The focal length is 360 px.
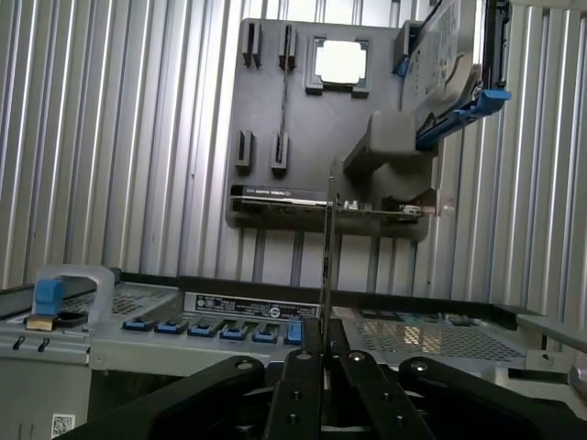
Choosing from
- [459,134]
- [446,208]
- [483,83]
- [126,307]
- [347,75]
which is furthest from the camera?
[459,134]

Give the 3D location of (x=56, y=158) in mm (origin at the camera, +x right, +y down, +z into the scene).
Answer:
(-245, -69, 371)

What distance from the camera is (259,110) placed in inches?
14.42

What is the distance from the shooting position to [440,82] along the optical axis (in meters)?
0.270

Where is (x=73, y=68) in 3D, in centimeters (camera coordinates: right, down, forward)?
(-23.0, -16.4, 37.4)

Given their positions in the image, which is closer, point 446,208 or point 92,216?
point 446,208

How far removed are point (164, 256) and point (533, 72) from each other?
43.7 centimetres

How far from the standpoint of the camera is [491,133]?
38.1 cm

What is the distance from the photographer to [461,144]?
0.380 metres

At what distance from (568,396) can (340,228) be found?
0.718 ft

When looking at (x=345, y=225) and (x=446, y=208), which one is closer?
(x=446, y=208)

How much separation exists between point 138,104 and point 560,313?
0.493m

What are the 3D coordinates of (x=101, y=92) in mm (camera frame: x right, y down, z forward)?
(-200, -138, 374)

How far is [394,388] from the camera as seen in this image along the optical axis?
0.089 metres

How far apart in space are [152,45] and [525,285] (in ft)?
1.529

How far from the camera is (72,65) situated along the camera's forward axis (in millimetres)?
374

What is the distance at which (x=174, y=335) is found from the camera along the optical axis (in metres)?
0.223

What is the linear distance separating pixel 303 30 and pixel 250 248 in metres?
0.231

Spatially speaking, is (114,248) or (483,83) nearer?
(483,83)

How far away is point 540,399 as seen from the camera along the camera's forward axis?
8.68 inches

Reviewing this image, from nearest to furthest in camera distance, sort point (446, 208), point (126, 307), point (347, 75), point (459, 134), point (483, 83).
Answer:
point (483, 83), point (446, 208), point (126, 307), point (347, 75), point (459, 134)

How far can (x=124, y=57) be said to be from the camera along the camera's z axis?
376 mm

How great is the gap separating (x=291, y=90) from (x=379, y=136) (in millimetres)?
169
